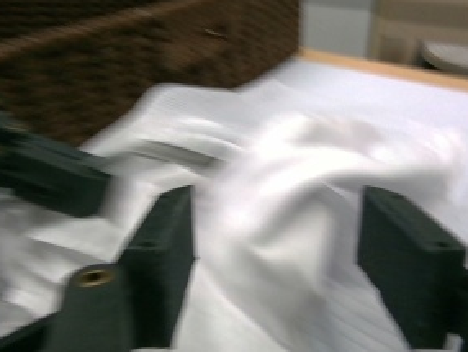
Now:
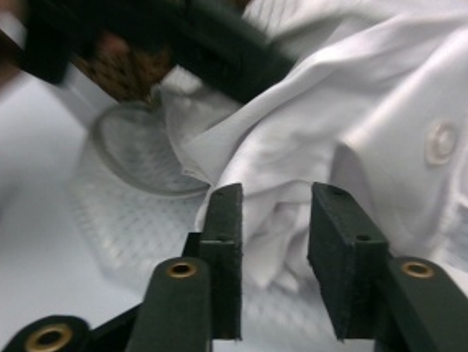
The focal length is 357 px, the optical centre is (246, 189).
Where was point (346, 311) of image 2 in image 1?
on the gripper
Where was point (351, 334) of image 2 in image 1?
on the gripper
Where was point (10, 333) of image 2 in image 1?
out of view
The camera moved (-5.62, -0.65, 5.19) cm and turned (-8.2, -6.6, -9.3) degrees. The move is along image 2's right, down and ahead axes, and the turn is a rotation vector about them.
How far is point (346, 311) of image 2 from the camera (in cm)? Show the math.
In image 1: it moves with the camera, so can't triangulate
Depth ≈ 7.4 cm
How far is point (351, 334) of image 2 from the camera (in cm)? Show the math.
In image 1: it moves with the camera, so can't triangulate
Depth ≈ 7.6 cm
